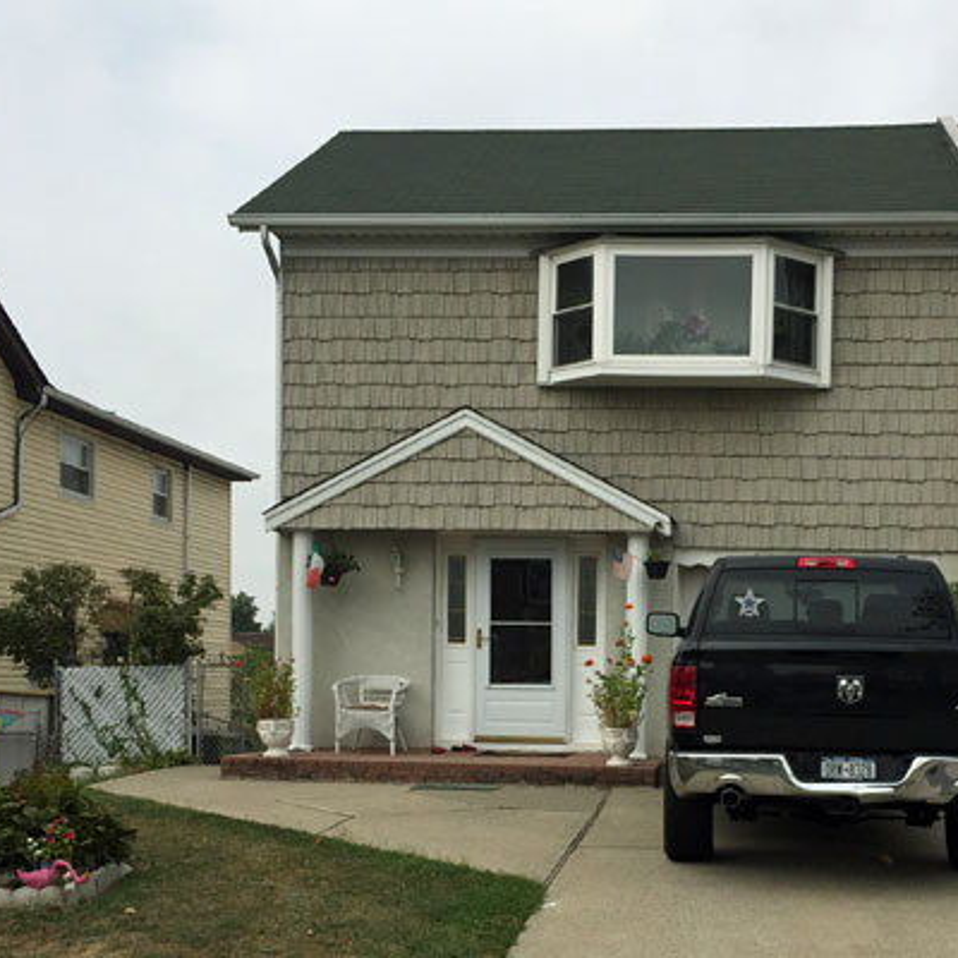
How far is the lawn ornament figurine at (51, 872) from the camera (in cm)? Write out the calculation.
Opposite edges: (17, 881), (85, 876)
Real size ≈ 32.5 cm
Apparent size = √((85 − 17)² + (881 − 876)²) = 68 px
Focal length ≈ 1300 px
Distance = focal length × real size / apparent size = 1300 × 32.5 / 68 = 621.3 cm
